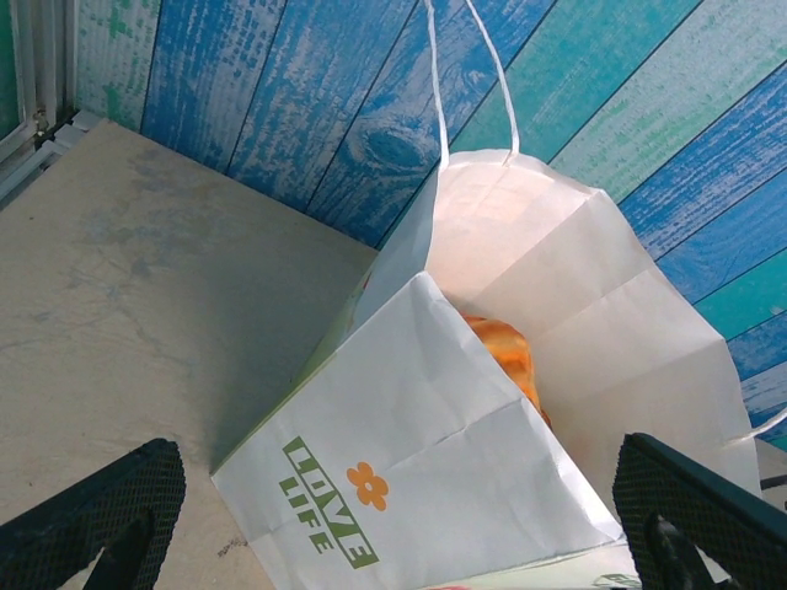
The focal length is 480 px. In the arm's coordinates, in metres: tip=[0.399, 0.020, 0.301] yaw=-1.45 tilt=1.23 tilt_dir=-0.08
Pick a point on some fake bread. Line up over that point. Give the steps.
Fake bread: at (503, 350)
Going straight down, the gripper lands: below the picture
Error right in the picture ≈ 0.128 m
Error up in the picture ≈ 0.127 m
Picture right, in the arm's axes = (cos(yaw), sin(yaw)) = (cos(-1.45), sin(-1.45)) = (0.121, -0.993)
Picture up, in the arm's axes = (-sin(yaw), cos(yaw)) = (0.993, 0.121)
Move = error right × picture right + error up × picture up = 0.128 × (0.121, -0.993) + 0.127 × (0.993, 0.121) = (0.142, -0.112) m
Target = tip + move = (0.399, 0.020) + (0.142, -0.112) = (0.541, -0.092) m
Distance to move = √(0.142² + (-0.112)²) = 0.181 m
Lined up before the move (within 0.02 m)? 0.181 ≥ 0.02, so no
